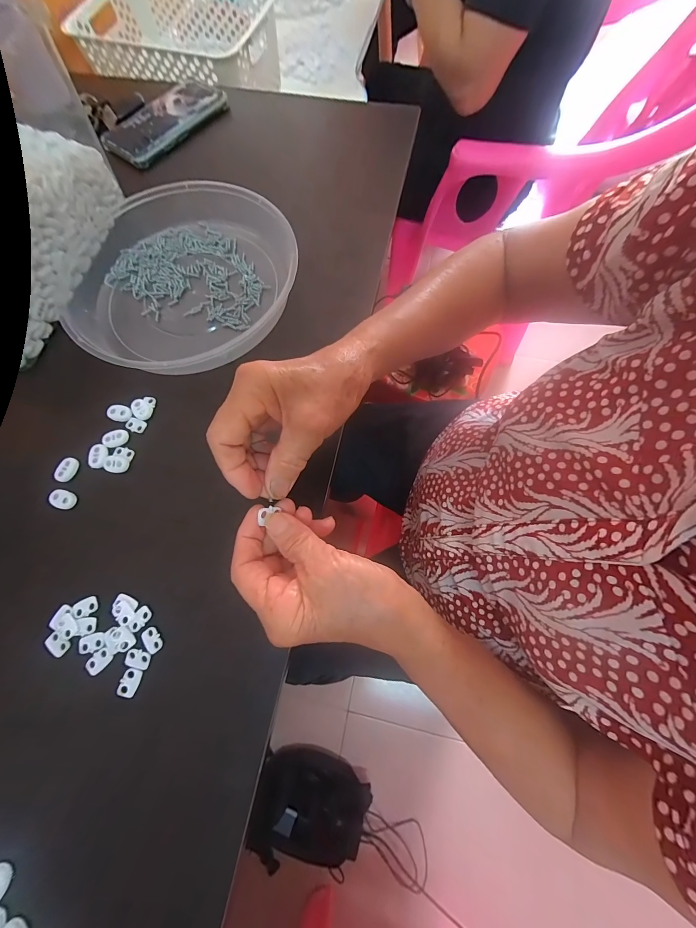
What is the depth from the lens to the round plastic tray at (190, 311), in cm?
34.3
